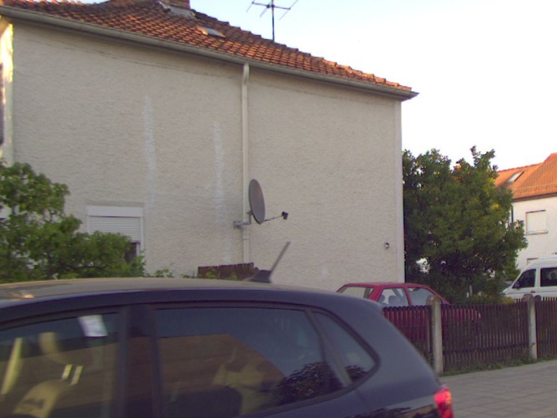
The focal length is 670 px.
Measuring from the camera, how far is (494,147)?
669 inches

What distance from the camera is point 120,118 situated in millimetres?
12471

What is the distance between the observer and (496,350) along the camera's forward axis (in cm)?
1084

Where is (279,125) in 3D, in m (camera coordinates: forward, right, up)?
(14.21, 0.06, 1.65)

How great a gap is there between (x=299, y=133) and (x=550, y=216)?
26030mm

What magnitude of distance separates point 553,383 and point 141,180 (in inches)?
308

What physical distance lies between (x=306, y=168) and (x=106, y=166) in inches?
166

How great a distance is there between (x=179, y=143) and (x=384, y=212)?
5.17m

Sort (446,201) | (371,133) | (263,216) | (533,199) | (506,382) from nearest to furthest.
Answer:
(506,382)
(263,216)
(371,133)
(446,201)
(533,199)

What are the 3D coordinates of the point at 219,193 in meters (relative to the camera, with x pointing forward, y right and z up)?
(13.33, -1.10, 0.27)

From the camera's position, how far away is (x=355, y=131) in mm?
15254

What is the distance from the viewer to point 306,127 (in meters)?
14.5

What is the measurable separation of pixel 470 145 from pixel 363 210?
3.93 meters

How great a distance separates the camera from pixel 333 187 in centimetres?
1474

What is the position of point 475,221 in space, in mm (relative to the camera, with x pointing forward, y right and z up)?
(15977, 4821, -283)

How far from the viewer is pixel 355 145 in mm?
15202

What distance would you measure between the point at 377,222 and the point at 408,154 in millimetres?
4047

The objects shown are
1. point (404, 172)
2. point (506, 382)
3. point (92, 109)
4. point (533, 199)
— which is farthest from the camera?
point (533, 199)

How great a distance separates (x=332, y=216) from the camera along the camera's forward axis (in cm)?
1468

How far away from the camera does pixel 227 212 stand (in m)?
13.4

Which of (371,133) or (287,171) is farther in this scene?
(371,133)

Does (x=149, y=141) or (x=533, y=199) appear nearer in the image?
(x=149, y=141)

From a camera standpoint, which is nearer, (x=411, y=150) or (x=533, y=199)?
(x=411, y=150)
